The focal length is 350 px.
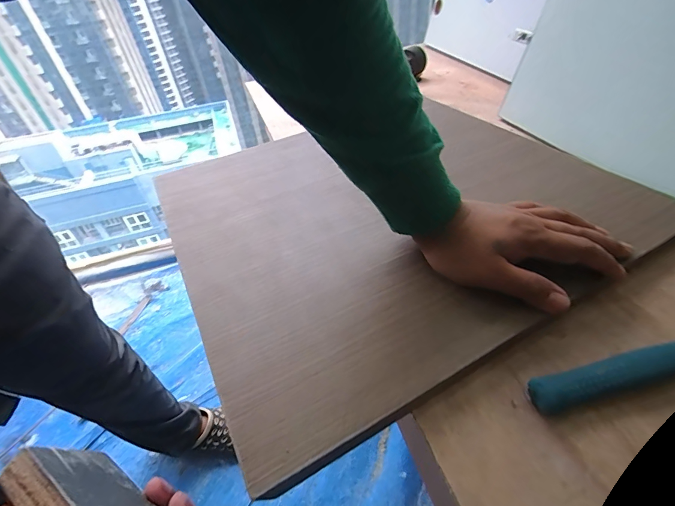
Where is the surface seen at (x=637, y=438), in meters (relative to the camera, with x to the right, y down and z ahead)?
(0.190, 0.117, 0.221)

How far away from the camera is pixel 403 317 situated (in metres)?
0.28

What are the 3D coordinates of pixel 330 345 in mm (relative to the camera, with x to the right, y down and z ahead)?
(-5, 70, 268)

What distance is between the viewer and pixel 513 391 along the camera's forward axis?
0.814ft

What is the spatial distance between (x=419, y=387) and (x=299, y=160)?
0.36 meters

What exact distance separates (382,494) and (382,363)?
62.8 centimetres

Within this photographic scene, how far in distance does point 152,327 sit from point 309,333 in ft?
3.32

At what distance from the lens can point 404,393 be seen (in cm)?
23.3

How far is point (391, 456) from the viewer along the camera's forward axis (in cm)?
77.2

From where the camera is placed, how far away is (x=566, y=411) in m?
0.23

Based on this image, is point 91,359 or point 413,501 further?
point 413,501

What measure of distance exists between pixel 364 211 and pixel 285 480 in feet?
0.87

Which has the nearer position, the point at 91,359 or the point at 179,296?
the point at 91,359

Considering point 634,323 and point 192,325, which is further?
point 192,325

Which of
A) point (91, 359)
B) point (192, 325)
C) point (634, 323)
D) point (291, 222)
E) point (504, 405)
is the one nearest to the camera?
point (504, 405)

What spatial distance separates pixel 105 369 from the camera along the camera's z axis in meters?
0.54

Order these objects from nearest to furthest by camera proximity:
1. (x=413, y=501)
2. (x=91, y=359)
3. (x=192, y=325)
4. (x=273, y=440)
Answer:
(x=273, y=440) < (x=91, y=359) < (x=413, y=501) < (x=192, y=325)

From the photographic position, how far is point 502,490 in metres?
0.21

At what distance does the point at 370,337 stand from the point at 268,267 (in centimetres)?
12.1

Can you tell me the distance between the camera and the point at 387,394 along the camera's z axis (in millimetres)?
233

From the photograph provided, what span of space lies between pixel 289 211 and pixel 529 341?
0.27 metres

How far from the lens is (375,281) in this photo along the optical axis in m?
0.31

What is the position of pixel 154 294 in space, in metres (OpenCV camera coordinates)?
(-0.626, 0.143, 1.203)
